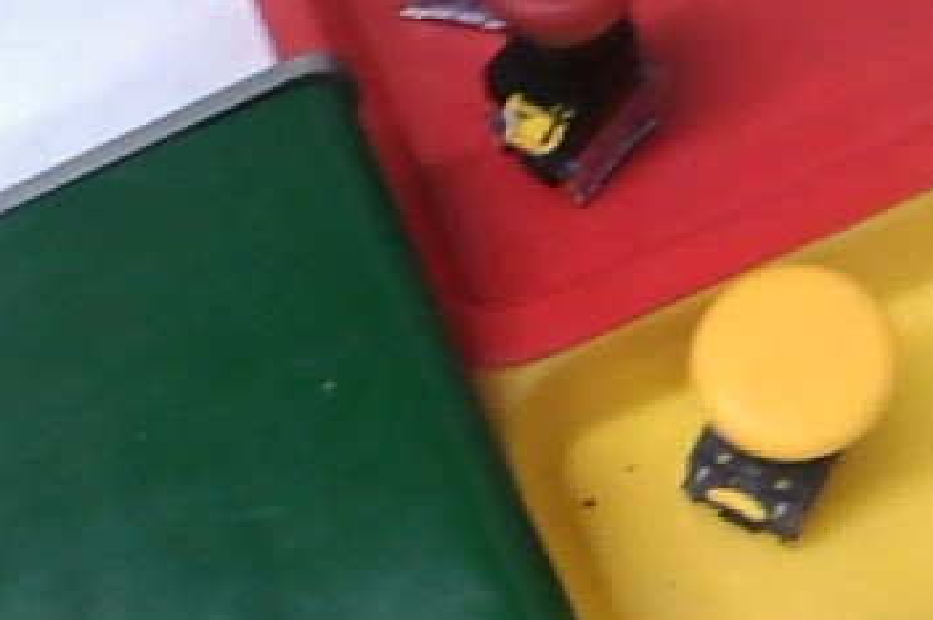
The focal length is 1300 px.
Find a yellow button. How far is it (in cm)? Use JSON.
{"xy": [791, 356], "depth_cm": 24.6}
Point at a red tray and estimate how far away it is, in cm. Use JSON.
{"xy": [862, 49], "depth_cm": 34.3}
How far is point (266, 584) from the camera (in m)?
0.254
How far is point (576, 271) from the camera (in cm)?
33.4
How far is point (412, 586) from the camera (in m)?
0.250
